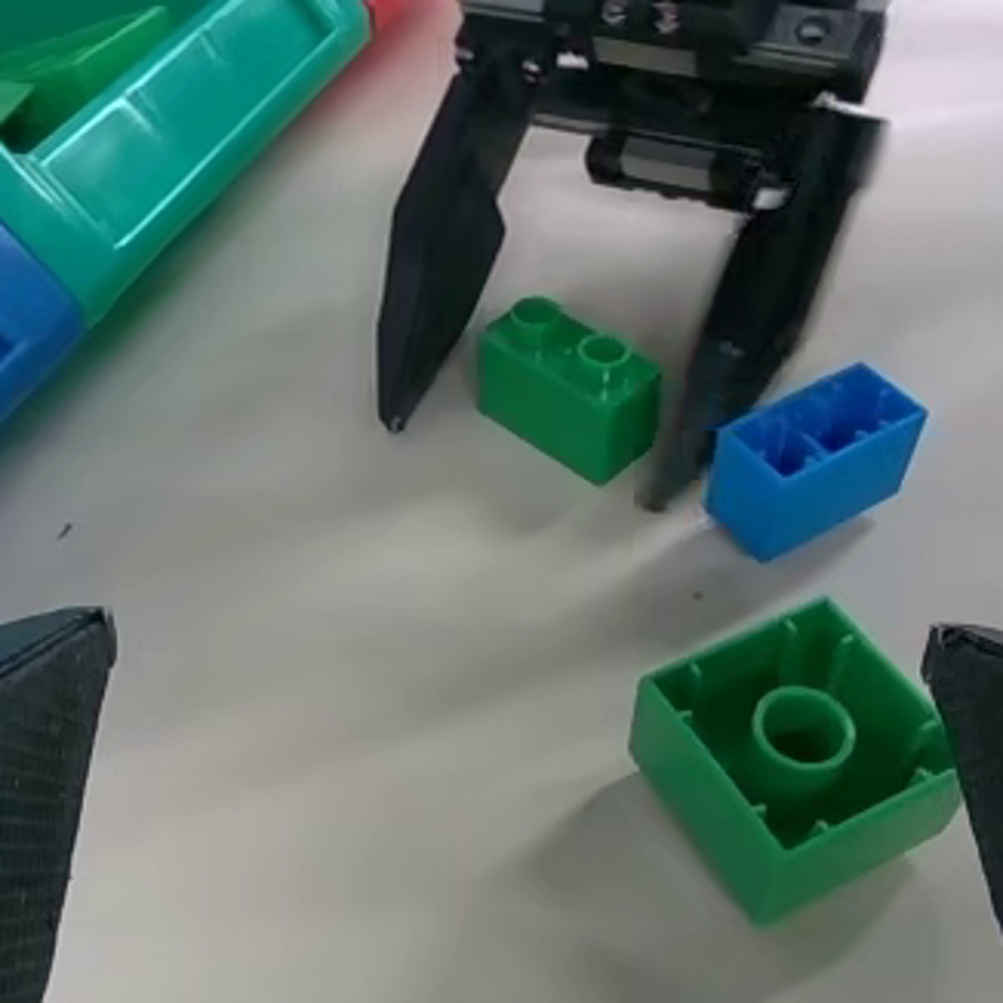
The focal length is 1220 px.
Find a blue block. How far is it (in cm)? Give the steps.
Location: (816, 456)
Endpoints: (709, 515), (914, 403)
Span in pixels = sqrt((914 - 709)^2 + (515 - 403)^2) = 234 px
Real span: about 3.8 cm
Distance from the camera = focal length * real span / span in pixels = 1220 * 3.8 / 234 = 19.8 cm
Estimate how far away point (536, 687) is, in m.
0.195
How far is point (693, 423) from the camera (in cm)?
21.7
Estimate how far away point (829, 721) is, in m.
0.158
